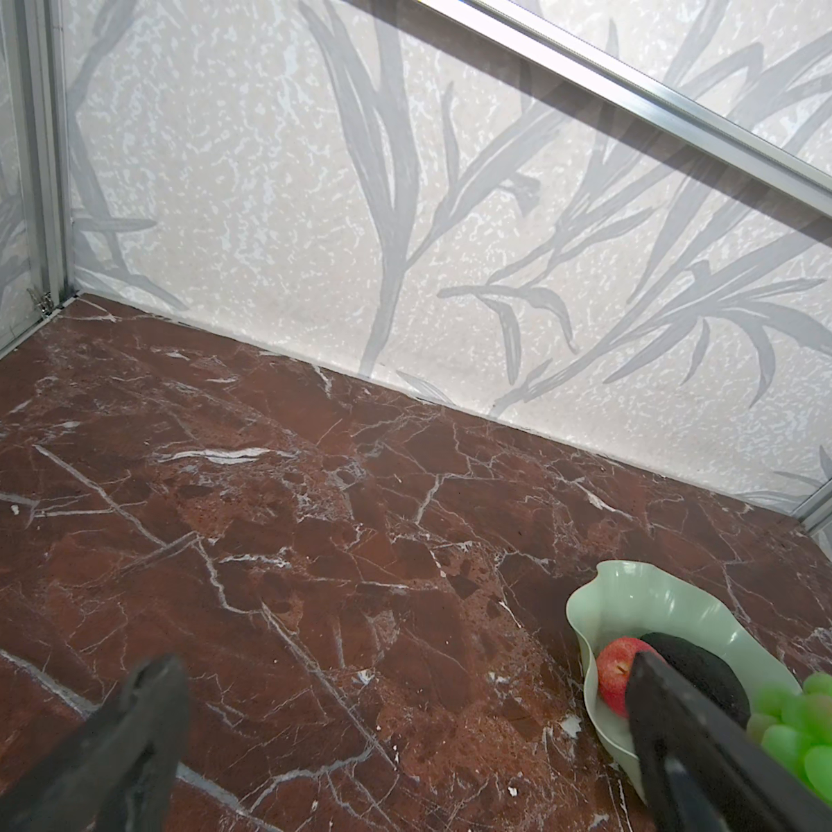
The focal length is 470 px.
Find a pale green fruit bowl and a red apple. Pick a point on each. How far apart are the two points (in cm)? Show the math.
Pale green fruit bowl: pixel (632, 602), depth ≈ 42.5 cm
Red apple: pixel (609, 683), depth ≈ 37.0 cm
Offset in the image plane ≈ 6.0 cm
Depth offset = 42.5 - 37.0 = 5.5 cm
Total distance = √(offset in the image plane² + depth offset²) = √(6.0² + 5.5²) = 8.1 cm
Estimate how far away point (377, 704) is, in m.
0.33
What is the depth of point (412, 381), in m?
0.67
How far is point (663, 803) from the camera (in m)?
0.08
